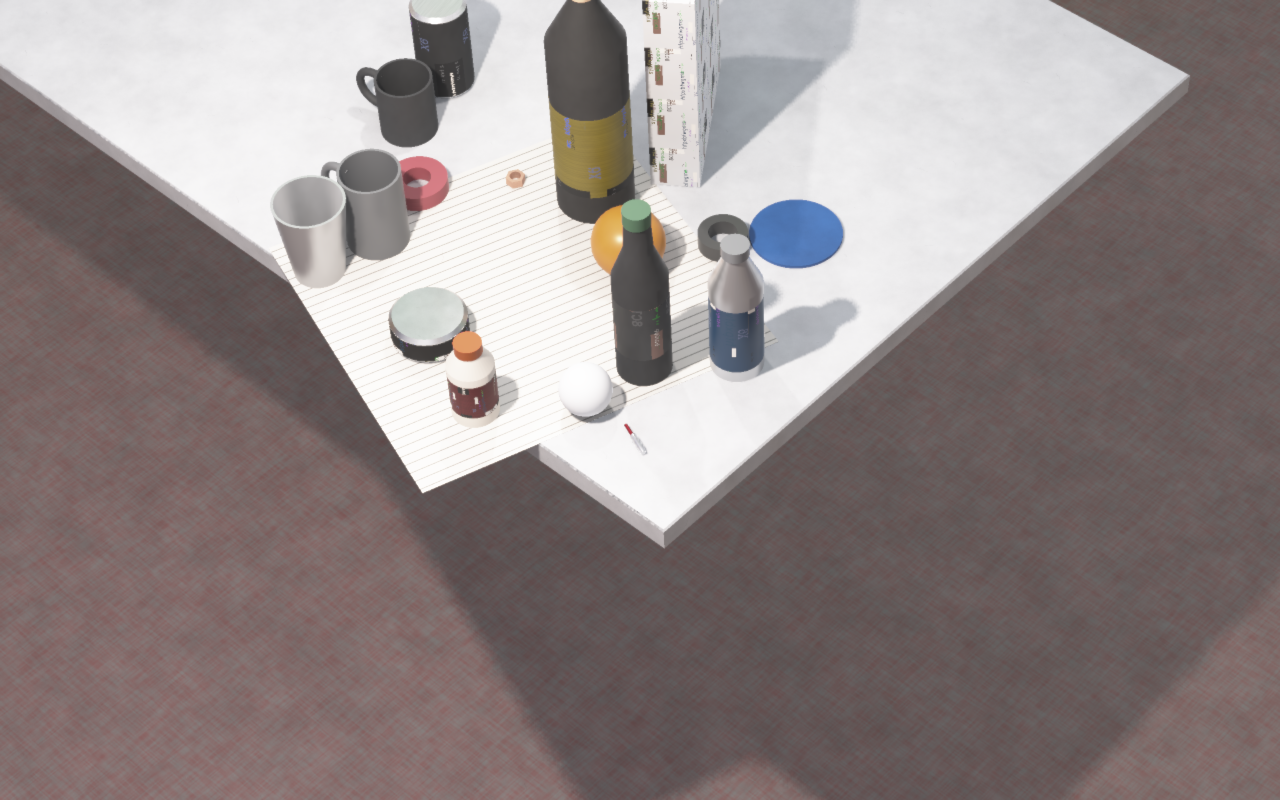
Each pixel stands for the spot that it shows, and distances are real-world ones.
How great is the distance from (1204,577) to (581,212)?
1163mm

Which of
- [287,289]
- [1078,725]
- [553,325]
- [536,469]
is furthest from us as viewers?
[287,289]

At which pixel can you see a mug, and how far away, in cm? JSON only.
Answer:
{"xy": [402, 101], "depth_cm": 310.7}

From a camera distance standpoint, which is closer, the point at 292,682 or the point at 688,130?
the point at 688,130

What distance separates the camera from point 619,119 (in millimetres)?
2969

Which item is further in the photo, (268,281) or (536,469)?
(268,281)

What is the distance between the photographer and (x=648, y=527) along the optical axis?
110.06 inches

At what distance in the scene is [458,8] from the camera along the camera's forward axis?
313.1 cm

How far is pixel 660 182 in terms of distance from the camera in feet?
10.174

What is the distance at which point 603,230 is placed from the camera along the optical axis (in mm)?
2966

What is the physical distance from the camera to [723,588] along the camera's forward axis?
376.0 centimetres

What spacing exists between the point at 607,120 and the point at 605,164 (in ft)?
0.207

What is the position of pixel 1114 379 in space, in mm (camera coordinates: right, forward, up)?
(683, 3982, 30)

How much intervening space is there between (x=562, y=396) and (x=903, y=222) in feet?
1.515

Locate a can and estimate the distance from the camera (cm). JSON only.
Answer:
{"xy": [443, 44], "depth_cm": 314.6}

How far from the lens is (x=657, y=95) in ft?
9.850

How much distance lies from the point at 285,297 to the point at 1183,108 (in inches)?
56.43

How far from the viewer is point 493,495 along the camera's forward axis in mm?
3883

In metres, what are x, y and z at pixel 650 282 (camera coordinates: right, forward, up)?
(0.011, 2.797, 0.119)
